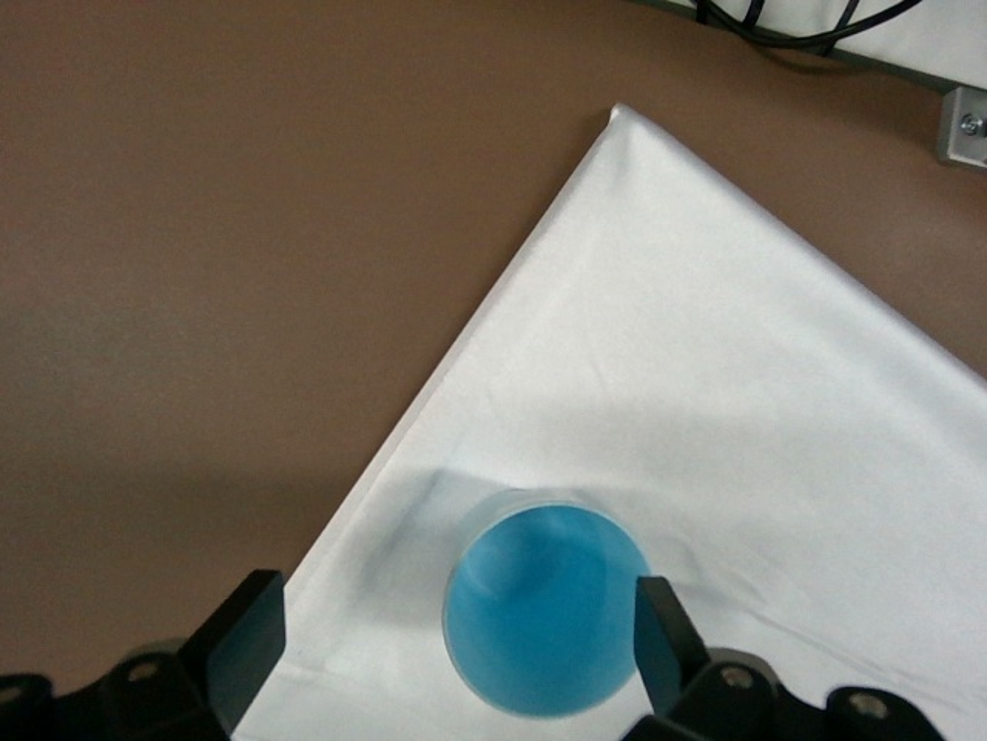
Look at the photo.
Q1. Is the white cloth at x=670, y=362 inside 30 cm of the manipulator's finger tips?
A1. yes

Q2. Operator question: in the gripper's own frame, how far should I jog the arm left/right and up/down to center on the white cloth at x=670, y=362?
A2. right: 9.7 cm, up: 5.7 cm

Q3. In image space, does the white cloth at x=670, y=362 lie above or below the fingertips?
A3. above

